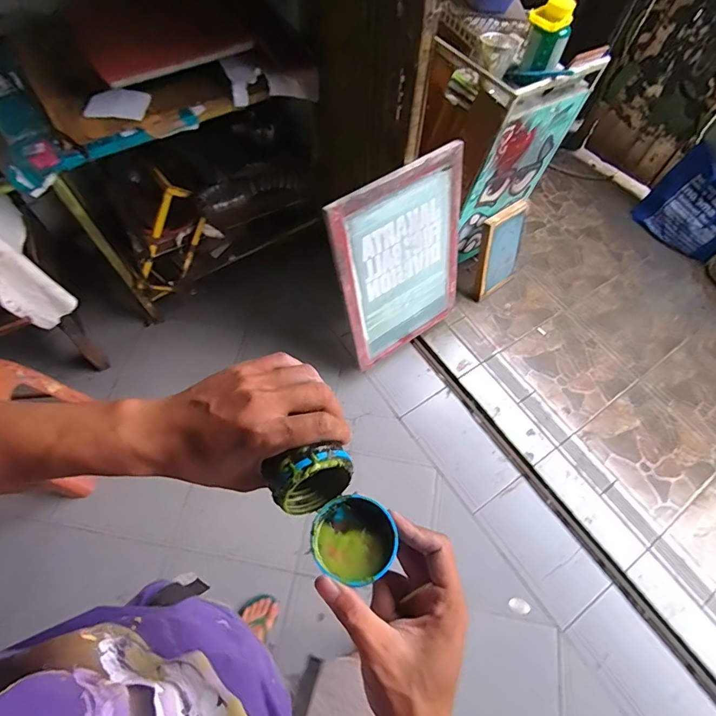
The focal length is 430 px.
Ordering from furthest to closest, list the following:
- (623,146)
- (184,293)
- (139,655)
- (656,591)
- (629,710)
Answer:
(623,146)
(184,293)
(656,591)
(629,710)
(139,655)

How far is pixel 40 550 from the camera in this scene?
1.339 meters

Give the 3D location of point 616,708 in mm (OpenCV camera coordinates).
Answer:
(722, 979, 1202)

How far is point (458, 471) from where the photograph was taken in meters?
1.488

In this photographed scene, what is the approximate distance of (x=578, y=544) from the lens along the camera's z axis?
1390mm

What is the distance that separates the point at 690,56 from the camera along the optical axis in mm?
1897

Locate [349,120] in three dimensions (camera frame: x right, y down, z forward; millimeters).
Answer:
(-27, -770, 1391)

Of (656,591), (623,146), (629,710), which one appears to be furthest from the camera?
(623,146)

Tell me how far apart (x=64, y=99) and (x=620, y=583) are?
84.13 inches

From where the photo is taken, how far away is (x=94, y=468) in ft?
0.969

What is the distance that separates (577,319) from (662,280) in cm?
54.2

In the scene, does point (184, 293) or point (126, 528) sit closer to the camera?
point (126, 528)

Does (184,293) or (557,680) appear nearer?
(557,680)

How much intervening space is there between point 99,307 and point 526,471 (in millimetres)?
1631

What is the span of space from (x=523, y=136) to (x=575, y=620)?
1.481 metres

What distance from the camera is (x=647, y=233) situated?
214.3 centimetres

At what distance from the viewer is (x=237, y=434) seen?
0.286 m

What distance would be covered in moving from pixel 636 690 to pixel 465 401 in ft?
3.124

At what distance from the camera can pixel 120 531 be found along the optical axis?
1.402 m

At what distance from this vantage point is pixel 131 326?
1661 mm

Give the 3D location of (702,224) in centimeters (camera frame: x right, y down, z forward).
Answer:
(159.9, -61.9, 199.6)

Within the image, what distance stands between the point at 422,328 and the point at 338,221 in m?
0.668
